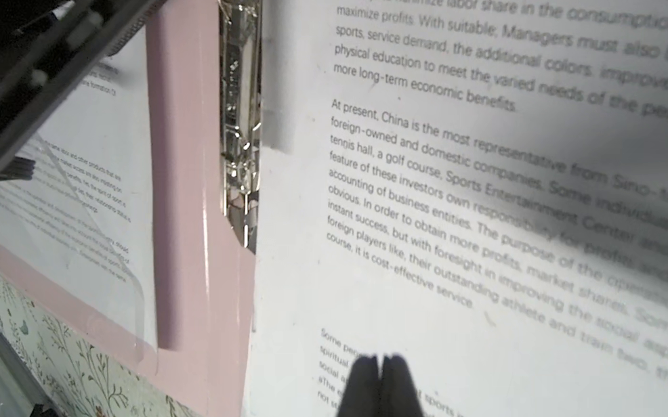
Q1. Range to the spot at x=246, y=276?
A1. 0.206 metres

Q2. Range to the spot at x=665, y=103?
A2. 0.085 metres

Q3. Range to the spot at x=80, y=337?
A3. 0.383 metres

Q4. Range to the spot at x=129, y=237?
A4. 0.265 metres

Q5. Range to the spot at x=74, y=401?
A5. 0.437 metres

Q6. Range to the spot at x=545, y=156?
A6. 0.104 metres

